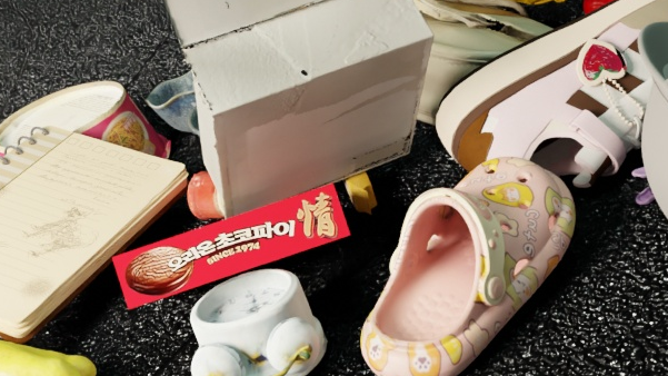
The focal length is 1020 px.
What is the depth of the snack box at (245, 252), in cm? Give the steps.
Edges: (119, 284), (342, 209)
Actual size ≈ 16.8 cm
Size in the image = √((342 - 119)² + (284 - 209)²) = 235 px
Depth = focal length · actual size / size in the image = 1020 · 16.8 / 235 = 72.9 cm
